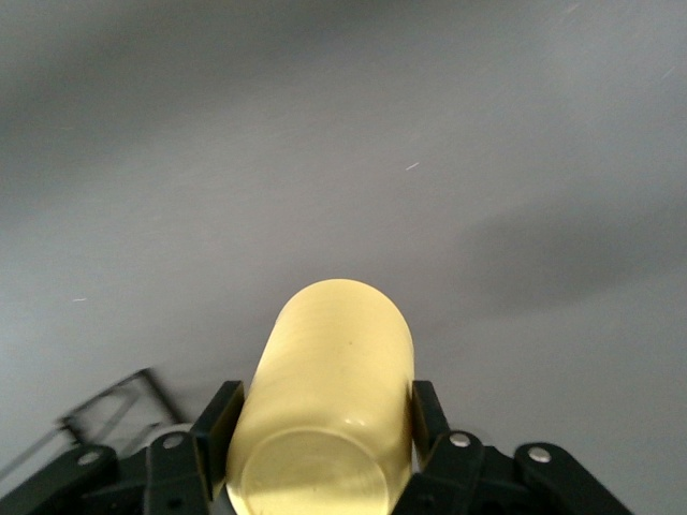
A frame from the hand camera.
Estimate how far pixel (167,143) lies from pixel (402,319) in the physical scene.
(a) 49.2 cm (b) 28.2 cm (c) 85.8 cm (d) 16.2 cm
b
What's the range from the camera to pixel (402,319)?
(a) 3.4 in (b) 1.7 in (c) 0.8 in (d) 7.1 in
d
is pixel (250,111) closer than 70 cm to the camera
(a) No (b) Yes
b
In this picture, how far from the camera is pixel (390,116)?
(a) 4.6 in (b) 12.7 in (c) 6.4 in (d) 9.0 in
b
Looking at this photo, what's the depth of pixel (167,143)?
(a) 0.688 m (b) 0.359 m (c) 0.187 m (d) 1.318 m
b
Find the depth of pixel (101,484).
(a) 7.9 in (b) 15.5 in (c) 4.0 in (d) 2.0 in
c
